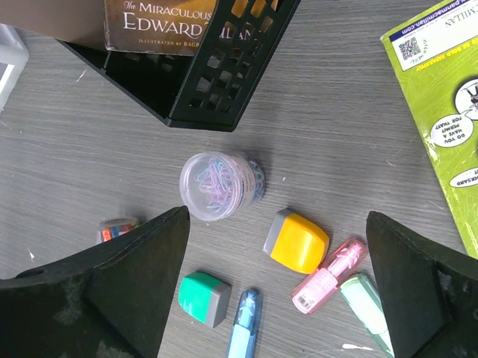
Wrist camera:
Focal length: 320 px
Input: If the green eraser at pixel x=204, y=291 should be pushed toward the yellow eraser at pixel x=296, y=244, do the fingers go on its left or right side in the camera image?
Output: left
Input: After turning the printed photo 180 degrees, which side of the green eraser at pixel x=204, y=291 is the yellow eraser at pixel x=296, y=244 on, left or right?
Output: left
